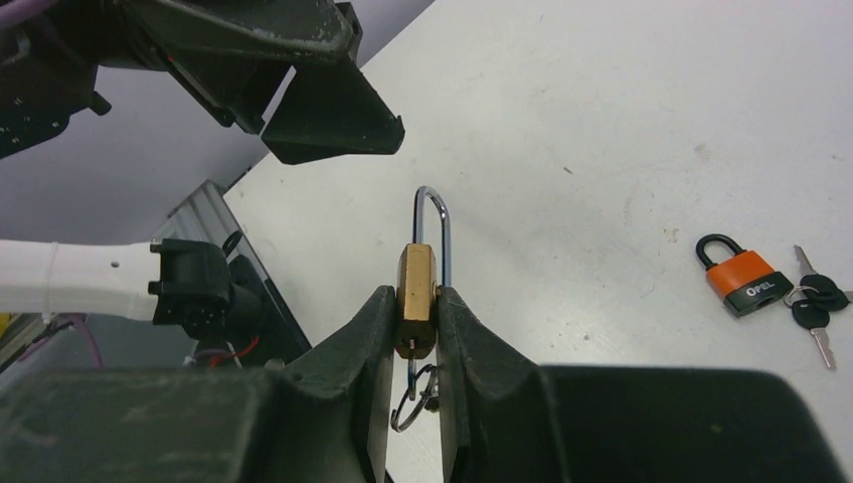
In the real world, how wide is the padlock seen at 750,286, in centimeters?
4.6 centimeters.

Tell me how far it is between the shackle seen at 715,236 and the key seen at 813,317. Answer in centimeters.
9.1 centimeters.

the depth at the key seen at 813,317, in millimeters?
337 millimeters.

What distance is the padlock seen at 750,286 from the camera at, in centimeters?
34.6 centimeters.

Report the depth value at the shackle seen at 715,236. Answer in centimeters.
38.6 centimeters.

